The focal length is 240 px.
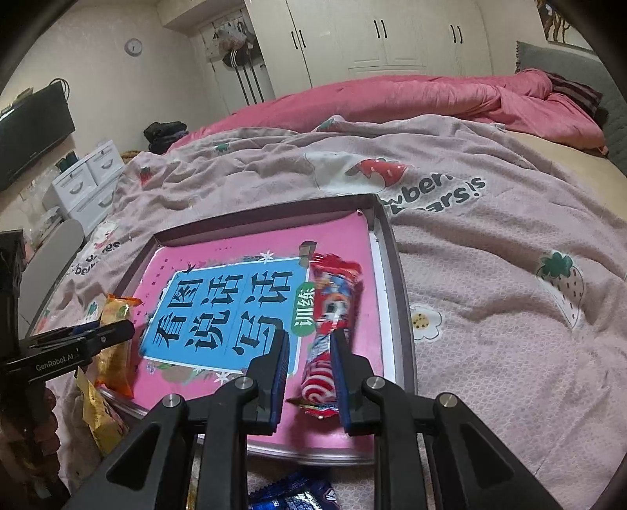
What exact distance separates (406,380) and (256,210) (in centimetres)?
22.5

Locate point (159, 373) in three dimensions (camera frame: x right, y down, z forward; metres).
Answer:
(-0.132, 0.086, 0.167)

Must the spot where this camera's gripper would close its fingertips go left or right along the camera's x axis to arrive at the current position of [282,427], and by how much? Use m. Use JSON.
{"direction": "left", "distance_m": 0.018}

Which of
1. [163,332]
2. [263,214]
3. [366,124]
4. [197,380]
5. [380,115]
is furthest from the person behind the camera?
[380,115]

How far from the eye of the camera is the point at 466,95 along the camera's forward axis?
1.497 feet

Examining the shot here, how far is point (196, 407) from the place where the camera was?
2.56 inches

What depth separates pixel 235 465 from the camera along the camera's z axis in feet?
0.14

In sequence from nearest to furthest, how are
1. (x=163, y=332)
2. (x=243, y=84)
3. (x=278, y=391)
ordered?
(x=278, y=391) → (x=163, y=332) → (x=243, y=84)

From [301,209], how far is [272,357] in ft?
0.63

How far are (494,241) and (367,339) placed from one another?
0.460 ft

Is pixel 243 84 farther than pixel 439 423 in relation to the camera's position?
Yes

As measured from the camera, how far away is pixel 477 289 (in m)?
0.15

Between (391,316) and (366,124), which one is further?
(366,124)

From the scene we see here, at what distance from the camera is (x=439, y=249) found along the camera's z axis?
186 millimetres

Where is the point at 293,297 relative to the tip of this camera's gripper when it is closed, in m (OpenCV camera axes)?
(-0.015, -0.018, 0.067)

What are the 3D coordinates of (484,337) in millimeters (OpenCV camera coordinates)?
(122, 44, 133)

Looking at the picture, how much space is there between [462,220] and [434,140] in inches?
9.26

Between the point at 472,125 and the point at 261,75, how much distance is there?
3055mm

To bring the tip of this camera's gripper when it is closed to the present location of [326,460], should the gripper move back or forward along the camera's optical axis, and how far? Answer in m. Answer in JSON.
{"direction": "back", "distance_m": 0.039}

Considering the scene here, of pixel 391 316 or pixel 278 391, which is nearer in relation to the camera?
pixel 278 391

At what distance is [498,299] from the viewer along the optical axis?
0.14m

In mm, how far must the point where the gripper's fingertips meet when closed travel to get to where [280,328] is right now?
54

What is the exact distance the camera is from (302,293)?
19.7cm

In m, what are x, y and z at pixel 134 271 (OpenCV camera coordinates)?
(-0.229, -0.004, 0.251)

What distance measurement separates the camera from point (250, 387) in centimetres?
7.3

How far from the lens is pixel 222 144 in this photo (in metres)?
0.49

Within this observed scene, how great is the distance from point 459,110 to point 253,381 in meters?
0.81
